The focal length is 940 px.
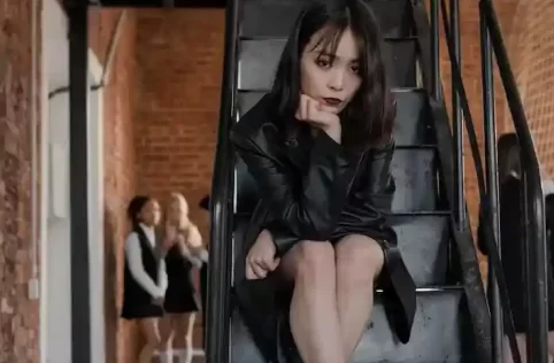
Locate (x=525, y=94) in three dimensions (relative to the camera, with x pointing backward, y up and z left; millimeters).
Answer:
(-6283, 569, -1639)

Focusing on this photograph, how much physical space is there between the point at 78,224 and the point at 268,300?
3194 millimetres

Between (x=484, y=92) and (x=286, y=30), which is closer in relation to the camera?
(x=484, y=92)

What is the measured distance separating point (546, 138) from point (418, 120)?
3.60 m

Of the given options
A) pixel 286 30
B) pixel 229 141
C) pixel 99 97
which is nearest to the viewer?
pixel 229 141

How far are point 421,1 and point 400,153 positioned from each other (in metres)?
0.95

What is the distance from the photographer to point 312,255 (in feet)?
6.76

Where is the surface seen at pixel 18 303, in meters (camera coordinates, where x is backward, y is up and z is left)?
(-4.21, -0.55, 1.16)

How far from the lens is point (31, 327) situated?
4406mm

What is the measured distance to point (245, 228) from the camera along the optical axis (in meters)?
2.63

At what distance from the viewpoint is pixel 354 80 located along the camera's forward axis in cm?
223

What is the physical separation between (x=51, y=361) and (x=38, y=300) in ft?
5.21

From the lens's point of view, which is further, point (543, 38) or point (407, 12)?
point (543, 38)

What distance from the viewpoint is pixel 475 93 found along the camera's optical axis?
21.7 feet

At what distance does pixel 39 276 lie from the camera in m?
4.54

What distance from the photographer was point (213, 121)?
820cm

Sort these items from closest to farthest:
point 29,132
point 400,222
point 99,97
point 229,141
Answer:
point 229,141 → point 400,222 → point 29,132 → point 99,97

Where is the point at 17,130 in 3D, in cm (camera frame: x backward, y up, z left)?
(-424, 23, 116)

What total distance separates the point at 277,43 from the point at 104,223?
3.48m

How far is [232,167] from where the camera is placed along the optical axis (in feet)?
7.19

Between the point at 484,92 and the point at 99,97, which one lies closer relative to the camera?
the point at 484,92

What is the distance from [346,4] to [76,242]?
334cm

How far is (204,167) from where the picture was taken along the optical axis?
26.9ft
